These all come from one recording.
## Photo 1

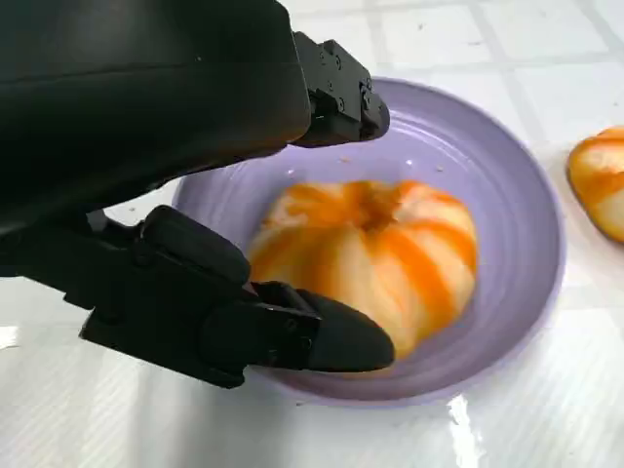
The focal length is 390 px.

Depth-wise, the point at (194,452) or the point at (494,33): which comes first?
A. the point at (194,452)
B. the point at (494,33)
A. the point at (194,452)
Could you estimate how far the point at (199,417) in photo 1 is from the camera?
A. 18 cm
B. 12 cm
A. 18 cm
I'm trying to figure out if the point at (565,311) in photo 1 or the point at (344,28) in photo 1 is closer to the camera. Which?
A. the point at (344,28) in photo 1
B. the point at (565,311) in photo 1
B. the point at (565,311) in photo 1
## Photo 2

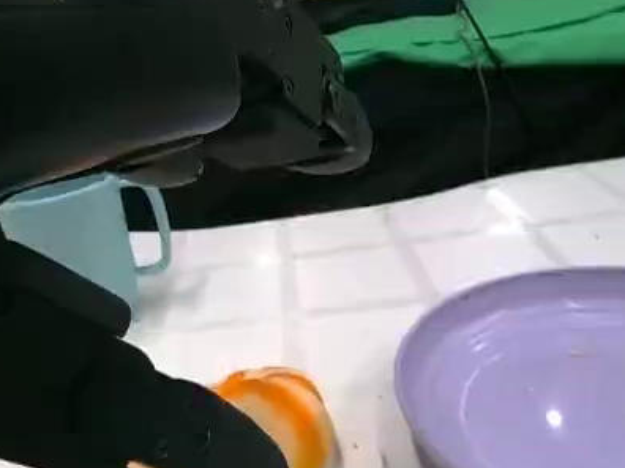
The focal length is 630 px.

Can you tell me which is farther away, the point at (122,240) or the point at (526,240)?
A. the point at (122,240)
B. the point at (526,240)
B. the point at (526,240)
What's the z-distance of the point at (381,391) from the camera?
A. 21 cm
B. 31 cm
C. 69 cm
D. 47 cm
B. 31 cm
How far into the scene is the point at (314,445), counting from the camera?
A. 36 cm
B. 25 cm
B. 25 cm
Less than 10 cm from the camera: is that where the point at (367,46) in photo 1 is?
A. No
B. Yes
A. No
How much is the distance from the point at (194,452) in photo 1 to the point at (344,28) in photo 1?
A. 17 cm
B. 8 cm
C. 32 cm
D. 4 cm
C. 32 cm
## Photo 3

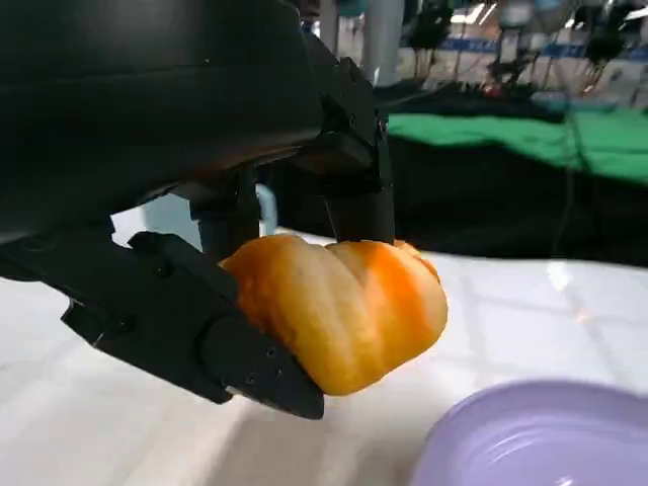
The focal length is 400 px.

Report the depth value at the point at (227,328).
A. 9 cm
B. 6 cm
A. 9 cm
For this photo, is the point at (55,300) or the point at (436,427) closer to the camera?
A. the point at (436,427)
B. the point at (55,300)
A. the point at (436,427)
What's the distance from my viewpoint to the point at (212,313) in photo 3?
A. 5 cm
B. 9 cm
B. 9 cm
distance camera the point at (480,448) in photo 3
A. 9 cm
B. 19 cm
B. 19 cm
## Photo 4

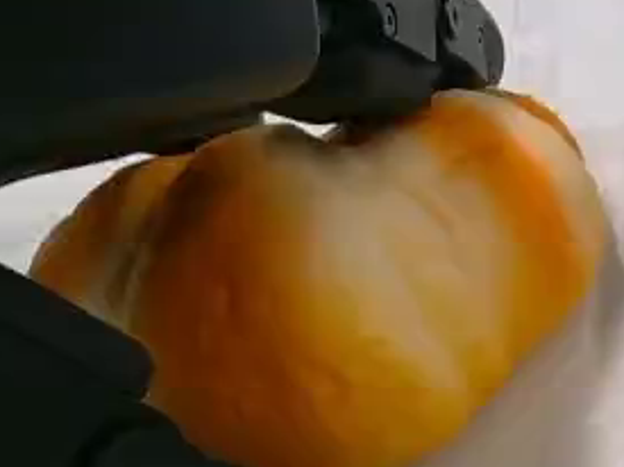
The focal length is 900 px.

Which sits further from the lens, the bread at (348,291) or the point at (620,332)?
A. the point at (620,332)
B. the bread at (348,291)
A. the point at (620,332)
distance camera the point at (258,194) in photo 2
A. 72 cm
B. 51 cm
A. 72 cm
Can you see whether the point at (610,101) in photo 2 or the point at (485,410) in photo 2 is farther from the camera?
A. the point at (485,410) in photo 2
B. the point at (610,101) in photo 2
B. the point at (610,101) in photo 2
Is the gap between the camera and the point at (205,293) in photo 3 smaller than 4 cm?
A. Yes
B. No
B. No
